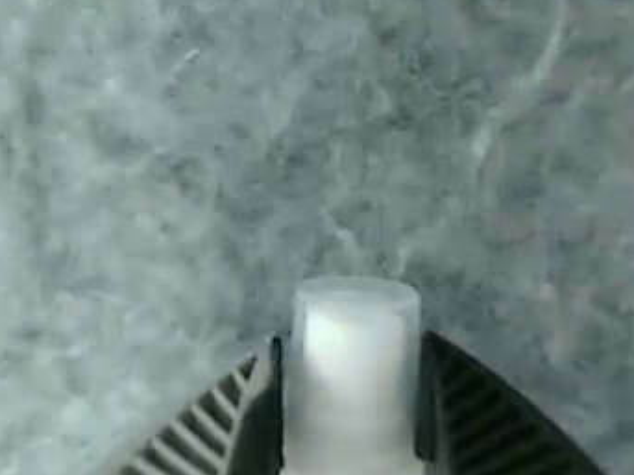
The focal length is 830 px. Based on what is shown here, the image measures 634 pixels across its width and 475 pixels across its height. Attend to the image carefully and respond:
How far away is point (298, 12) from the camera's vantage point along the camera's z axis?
0.124m

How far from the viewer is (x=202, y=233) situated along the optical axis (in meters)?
0.128

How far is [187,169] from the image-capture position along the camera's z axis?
5.03 inches

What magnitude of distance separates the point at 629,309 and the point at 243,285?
2.32 inches

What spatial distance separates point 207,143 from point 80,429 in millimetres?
49

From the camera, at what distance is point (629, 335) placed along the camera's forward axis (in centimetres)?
12.3

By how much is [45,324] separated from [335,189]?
0.050 meters

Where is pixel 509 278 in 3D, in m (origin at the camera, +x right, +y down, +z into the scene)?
(0.029, 0.006, 0.124)

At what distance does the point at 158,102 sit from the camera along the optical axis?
0.417ft

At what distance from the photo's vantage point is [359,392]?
118mm

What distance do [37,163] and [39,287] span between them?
1.9cm

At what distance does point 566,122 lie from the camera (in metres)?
0.122

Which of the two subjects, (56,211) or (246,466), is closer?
(246,466)

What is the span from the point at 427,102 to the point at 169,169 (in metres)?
0.040

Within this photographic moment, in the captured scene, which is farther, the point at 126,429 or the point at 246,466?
the point at 126,429

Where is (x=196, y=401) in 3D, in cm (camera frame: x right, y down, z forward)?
(-1.6, 2.2, 11.4)

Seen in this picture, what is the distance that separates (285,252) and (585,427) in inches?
2.12

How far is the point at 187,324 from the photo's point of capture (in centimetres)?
13.0

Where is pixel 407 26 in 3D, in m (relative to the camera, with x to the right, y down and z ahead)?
(0.013, -0.031, 0.123)

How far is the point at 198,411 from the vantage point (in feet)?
0.368
